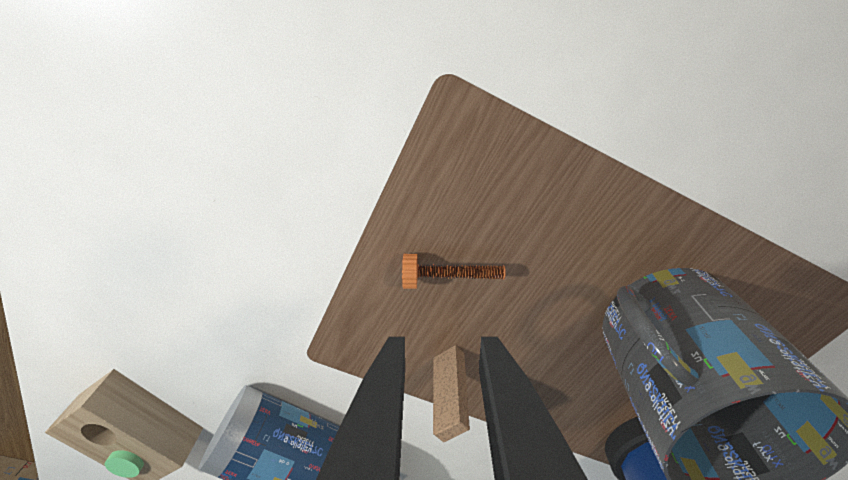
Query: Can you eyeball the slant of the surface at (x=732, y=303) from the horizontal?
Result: 88°.
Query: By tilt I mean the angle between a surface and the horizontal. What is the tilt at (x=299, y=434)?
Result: 83°.
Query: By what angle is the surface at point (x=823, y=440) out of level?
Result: 90°.
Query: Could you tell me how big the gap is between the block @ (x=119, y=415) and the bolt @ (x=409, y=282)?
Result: 27 cm.
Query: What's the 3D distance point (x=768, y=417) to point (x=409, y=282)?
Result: 25 cm.
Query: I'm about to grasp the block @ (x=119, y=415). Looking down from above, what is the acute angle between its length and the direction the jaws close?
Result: 53°.
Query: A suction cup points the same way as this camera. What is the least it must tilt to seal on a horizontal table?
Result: 30°.
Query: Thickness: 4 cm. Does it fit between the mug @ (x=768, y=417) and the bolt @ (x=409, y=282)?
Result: Yep.
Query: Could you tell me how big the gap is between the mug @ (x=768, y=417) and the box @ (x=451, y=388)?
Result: 11 cm.
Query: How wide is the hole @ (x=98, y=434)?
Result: 3 cm.
